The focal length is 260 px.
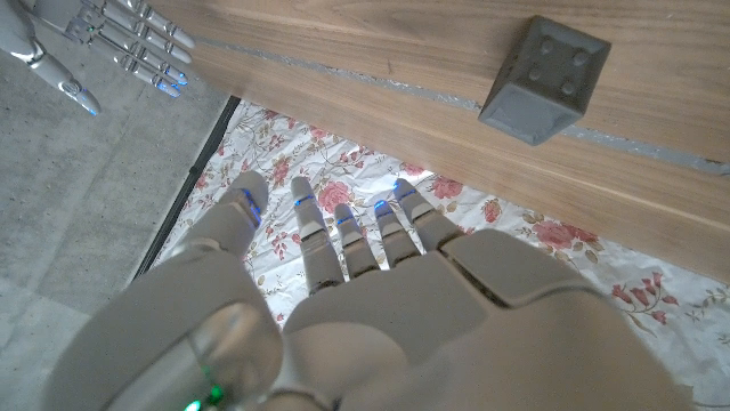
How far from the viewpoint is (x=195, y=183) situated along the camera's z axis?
851 mm

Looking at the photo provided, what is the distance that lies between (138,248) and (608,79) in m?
1.154

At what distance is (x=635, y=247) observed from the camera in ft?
1.352

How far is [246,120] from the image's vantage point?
0.817m

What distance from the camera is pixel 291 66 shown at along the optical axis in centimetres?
43.8

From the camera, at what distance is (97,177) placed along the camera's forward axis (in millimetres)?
710

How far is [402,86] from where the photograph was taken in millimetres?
334

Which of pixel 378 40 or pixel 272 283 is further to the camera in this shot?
pixel 272 283

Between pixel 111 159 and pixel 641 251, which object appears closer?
pixel 641 251

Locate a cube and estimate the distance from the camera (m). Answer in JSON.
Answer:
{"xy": [543, 79], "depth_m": 0.176}

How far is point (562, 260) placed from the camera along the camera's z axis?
43.6cm

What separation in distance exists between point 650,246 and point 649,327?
111 mm

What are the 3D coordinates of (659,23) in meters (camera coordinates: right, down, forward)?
(0.179, -0.103, 0.152)

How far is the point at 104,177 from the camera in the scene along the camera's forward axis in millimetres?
721

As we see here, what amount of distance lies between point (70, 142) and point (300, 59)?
0.689 metres

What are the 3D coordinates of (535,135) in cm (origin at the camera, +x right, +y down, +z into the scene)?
(14.3, -5.7, 20.7)

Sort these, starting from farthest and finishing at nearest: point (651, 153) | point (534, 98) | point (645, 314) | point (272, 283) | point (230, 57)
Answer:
point (272, 283), point (230, 57), point (645, 314), point (651, 153), point (534, 98)

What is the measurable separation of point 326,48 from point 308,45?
0.033 metres
